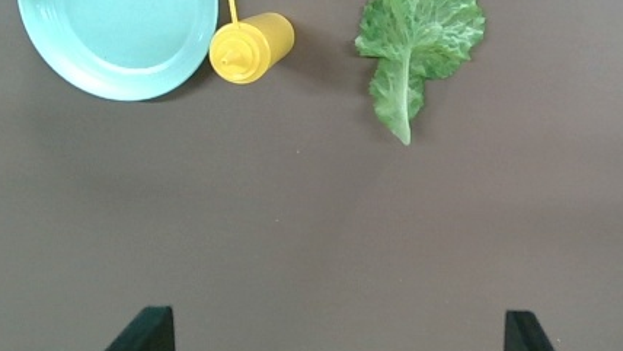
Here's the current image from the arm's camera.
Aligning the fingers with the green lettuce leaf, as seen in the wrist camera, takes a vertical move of 3.4 inches up.
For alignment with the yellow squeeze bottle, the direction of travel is left.
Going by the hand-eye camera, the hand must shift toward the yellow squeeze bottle up.
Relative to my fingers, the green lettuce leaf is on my right.
